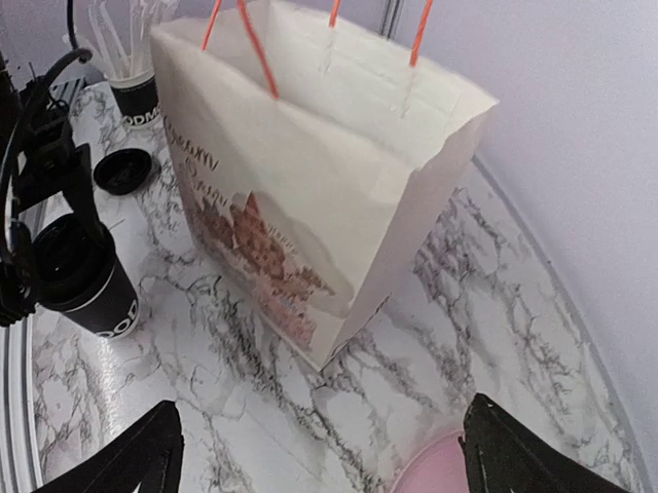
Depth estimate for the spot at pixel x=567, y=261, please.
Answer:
roughly 18.2 inches
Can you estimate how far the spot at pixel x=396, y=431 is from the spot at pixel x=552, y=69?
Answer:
roughly 21.1 inches
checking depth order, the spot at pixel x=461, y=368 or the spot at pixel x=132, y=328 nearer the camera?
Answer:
the spot at pixel x=132, y=328
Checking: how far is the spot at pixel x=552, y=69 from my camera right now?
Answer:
roughly 16.1 inches
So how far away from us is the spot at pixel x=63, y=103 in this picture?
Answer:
roughly 22.1 inches
